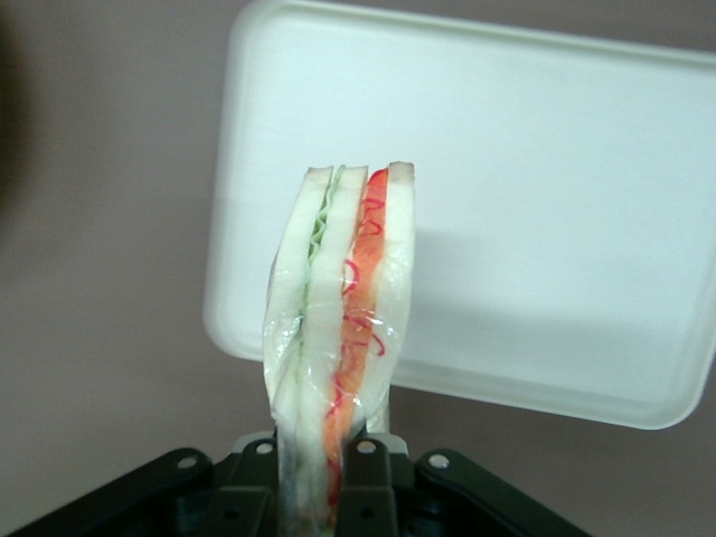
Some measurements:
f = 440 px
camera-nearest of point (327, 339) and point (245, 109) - point (327, 339)
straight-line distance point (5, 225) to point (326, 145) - 274 millimetres
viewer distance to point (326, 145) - 322 millimetres
